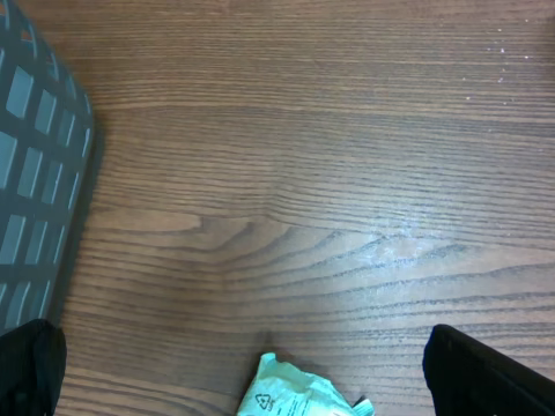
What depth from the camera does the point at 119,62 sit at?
0.304 meters

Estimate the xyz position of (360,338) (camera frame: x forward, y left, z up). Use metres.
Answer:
(0.261, -0.055, -0.089)

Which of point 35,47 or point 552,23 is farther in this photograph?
point 552,23

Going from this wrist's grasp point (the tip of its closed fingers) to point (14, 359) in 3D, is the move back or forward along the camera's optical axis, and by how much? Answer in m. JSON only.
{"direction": "back", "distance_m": 0.022}

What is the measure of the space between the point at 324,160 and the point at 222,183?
0.078 meters

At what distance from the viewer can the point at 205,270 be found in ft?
0.891

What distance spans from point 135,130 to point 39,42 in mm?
111

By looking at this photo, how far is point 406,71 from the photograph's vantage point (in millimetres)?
295

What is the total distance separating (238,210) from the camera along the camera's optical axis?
0.915 feet

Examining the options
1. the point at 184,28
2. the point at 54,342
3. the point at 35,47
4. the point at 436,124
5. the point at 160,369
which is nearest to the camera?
the point at 54,342

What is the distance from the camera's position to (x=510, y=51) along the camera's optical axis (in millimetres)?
295

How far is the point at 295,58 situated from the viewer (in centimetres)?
29.9

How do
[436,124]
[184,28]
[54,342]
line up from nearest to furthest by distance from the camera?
1. [54,342]
2. [436,124]
3. [184,28]

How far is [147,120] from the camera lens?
0.294m

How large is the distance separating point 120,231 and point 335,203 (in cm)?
16.3

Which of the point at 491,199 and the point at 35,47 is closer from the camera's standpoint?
the point at 35,47

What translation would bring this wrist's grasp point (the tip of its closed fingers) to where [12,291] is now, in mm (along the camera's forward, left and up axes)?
(93, 133, -11)

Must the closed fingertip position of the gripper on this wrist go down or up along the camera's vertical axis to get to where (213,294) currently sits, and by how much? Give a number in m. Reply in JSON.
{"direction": "down", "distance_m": 0.028}

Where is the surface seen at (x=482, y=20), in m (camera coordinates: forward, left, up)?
(0.300, -0.155, 0.143)

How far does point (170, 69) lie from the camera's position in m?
0.302

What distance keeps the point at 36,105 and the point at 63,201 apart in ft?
0.214

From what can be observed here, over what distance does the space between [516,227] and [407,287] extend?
0.279 ft

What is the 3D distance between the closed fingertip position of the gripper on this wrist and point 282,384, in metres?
0.156

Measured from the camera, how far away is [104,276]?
272mm

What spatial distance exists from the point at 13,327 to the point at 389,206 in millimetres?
250

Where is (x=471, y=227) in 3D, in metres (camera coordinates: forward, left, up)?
(0.273, -0.133, -0.013)
